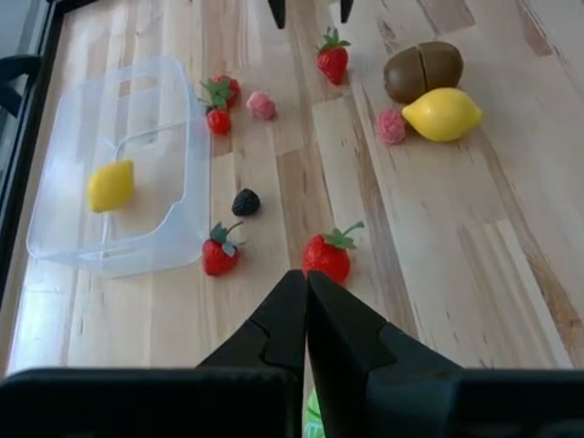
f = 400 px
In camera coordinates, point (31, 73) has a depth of 52.7 cm.
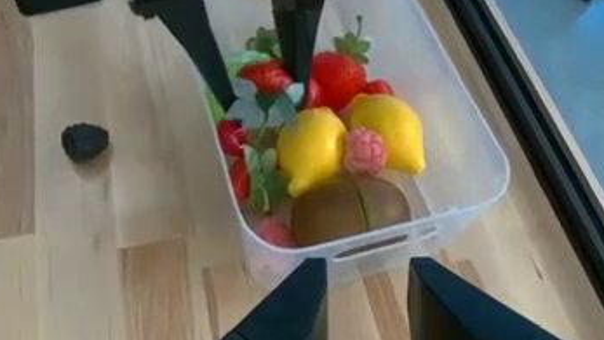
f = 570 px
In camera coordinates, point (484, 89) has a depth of 41.4 cm.
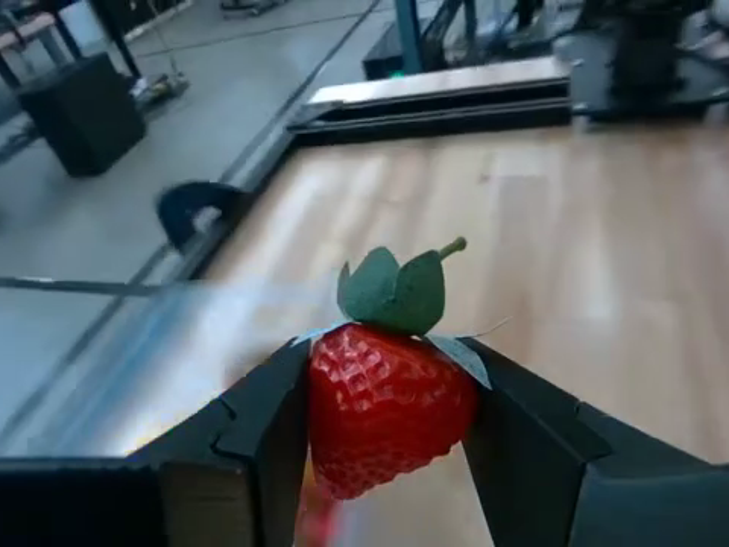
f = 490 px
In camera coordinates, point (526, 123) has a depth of 50.3 cm.
